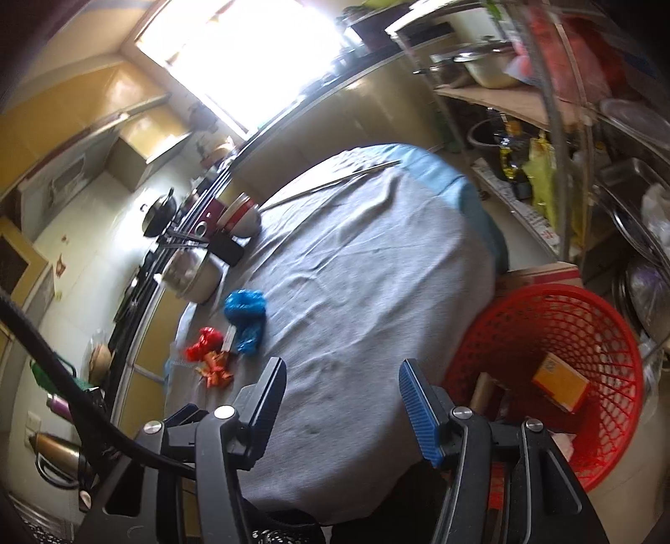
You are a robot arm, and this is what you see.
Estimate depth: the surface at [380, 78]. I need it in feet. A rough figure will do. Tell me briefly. It's roughly 4 feet from the lens.
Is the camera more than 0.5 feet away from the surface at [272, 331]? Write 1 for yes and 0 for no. 1
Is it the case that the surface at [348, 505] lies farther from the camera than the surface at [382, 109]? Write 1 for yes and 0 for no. 0
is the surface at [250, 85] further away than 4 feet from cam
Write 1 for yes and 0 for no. 1
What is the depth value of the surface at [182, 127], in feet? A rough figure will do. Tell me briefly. Roughly 5 feet.
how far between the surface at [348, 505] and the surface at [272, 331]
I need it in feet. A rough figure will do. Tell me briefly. Approximately 1 foot.
